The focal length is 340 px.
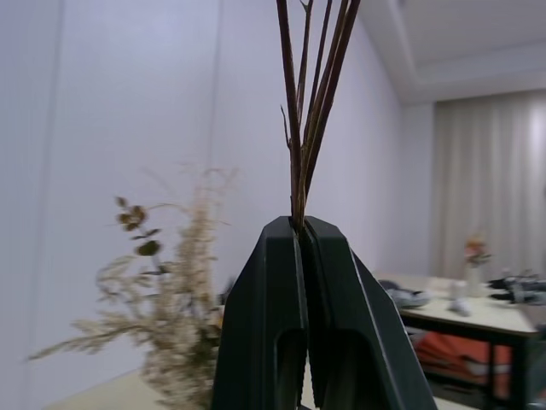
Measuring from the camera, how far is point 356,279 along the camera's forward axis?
2.65 inches

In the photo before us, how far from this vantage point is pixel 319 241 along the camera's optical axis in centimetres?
7.5

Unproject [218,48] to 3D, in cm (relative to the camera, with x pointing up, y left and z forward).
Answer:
(41.7, 14.2, 88.4)

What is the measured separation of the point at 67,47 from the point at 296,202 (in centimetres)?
64.1

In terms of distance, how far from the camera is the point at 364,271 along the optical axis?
0.231ft

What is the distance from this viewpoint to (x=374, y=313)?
2.51 inches

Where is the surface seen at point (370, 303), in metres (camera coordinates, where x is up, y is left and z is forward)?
(-0.019, -0.019, 0.065)

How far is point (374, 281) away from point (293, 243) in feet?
0.062

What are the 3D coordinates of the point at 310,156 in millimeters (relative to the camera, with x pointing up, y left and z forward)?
(13, -10, 89)

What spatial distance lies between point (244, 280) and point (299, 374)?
0.021 m

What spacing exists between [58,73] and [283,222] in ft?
2.030

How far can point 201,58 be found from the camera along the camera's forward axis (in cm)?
83.8

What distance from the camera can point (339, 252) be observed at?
73 mm

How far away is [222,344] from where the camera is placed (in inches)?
2.45

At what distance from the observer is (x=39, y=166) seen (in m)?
0.518

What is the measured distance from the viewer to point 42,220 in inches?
20.43
